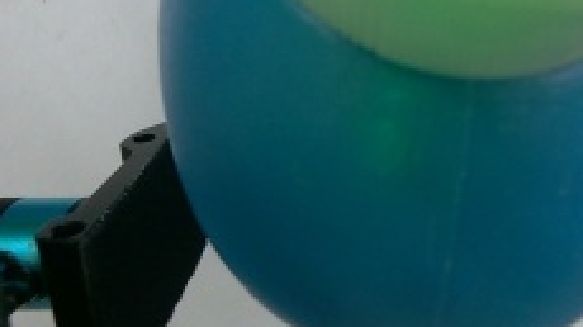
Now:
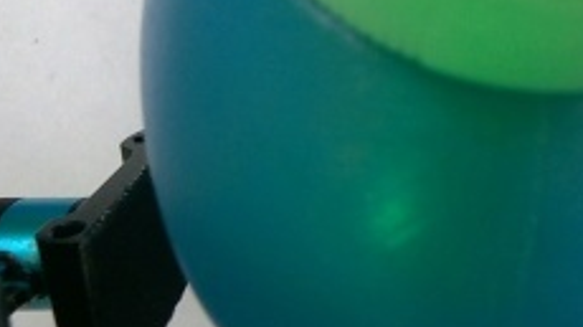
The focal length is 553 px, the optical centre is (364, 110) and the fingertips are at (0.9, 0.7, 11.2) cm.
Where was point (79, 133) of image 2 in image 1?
[87, 91]
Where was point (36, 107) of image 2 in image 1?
[46, 65]
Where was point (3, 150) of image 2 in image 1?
[15, 107]
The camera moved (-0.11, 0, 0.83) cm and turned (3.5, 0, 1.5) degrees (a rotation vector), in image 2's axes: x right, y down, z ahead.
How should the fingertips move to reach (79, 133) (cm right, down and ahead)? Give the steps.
Match in image 1: (87, 91)
Lens distortion: small
Without the rotation = (87, 91) rotated by (-3.5, 0, -1.5) degrees = (87, 132)
Parallax in x = 87 - 79 = 8 px, too small to triangulate
Depth by eye ≈ 20.3 cm
Right of the camera = (x - centre x) * depth / focal length = (79 - 364) * 20.3 / 553 = -10.5 cm
Down from the camera = (y - centre y) * depth / focal length = (133 - 110) * 20.3 / 553 = 0.8 cm
From the fingertips = (right, down, depth) - fingertips = (-10.5, 0.8, 20.3) - (0.9, 0.7, 11.2) = (-11.4, 0.1, 9.1) cm
Between the fingers? no
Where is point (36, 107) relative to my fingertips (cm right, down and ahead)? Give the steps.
Match in image 1: (46, 65)
Lens distortion: small
Without the rotation = (46, 65) rotated by (-3.5, 0, -1.5) degrees = (46, 107)
Parallax in x = 46 - 36 = 10 px
Pixels from centre = 46 - 364 = -318 px
Depth = (focal length * move right - pixels from centre * move ahead) / parallax = (553 * (-0.11) - (-318) * 0.83) / 10 = (-60.83 - (-263.94)) / 10 = 203.11 / 10 = 20.3 cm
Right of the camera = (x - centre x) * depth / focal length = (36 - 364) * 20.3 / 553 = -12.0 cm
Down from the camera = (y - centre y) * depth / focal length = (107 - 110) * 20.3 / 553 = -0.1 cm
From the fingertips = (right, down, depth) - fingertips = (-12.0, -0.1, 20.3) - (0.9, 0.7, 11.2) = (-12.9, -0.8, 9.1) cm
Between the fingers? no
